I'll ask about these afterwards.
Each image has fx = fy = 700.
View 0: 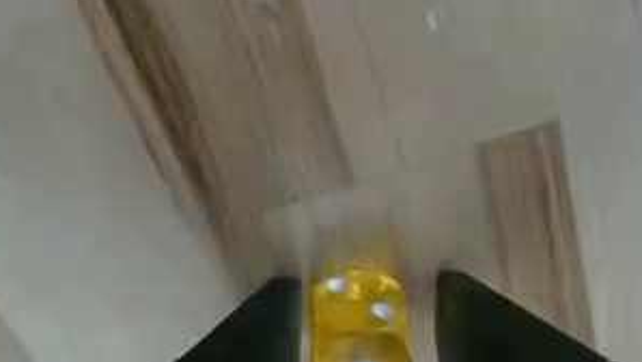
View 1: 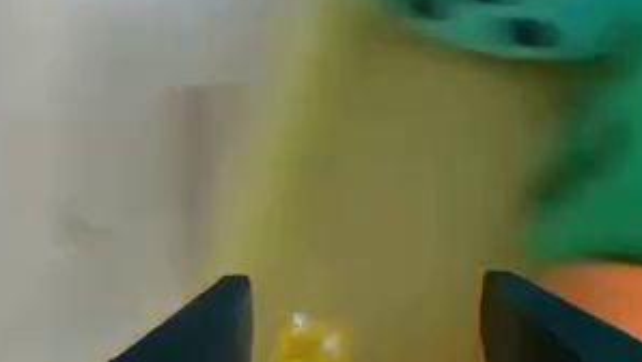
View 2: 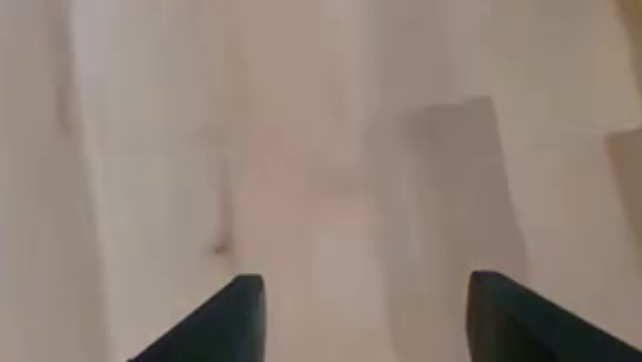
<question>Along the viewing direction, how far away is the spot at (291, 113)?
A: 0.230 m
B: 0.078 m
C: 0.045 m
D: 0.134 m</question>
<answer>A</answer>
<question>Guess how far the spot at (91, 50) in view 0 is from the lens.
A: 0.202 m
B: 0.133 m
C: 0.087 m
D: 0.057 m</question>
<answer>C</answer>
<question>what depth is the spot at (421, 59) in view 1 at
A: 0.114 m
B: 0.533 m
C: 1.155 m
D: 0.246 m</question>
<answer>D</answer>
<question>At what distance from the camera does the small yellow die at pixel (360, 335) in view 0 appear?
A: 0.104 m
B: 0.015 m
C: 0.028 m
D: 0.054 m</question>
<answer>A</answer>
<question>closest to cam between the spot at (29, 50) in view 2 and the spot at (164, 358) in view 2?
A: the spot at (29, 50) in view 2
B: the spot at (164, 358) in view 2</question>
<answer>B</answer>
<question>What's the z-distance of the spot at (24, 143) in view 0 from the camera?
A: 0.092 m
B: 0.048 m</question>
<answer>A</answer>
